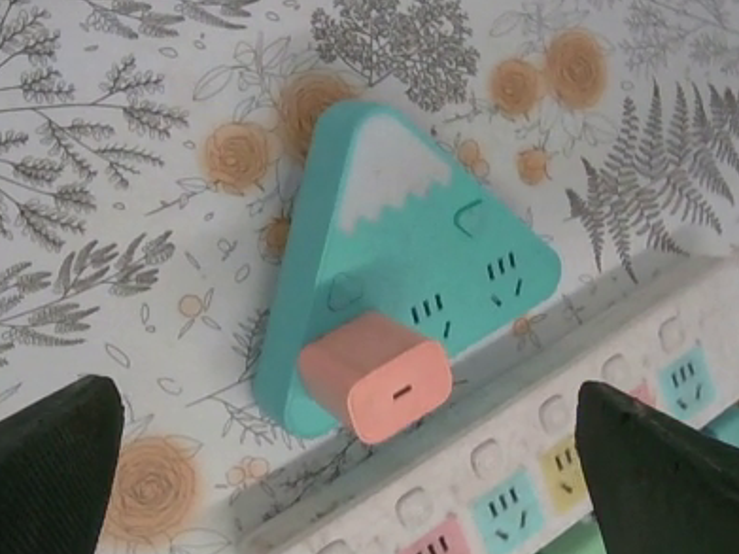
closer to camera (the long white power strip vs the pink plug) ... The pink plug.
